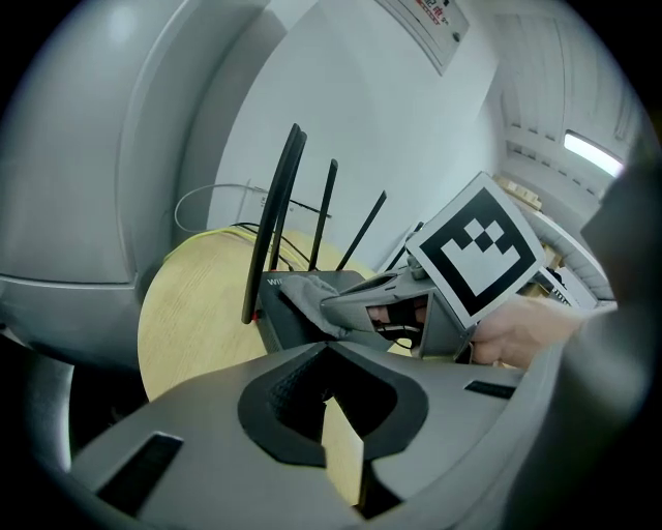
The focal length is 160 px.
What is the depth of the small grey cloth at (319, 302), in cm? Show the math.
True span ≈ 4.9 cm
Edge pixels: (306, 316), (333, 288)
Apparent span = √((333 - 306)² + (316 - 288)²) = 39 px
Depth = focal length · true span / apparent span = 160 · 4.9 / 39 = 20.1 cm
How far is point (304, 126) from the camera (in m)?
0.367
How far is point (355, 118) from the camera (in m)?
0.398
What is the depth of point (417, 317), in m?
0.106
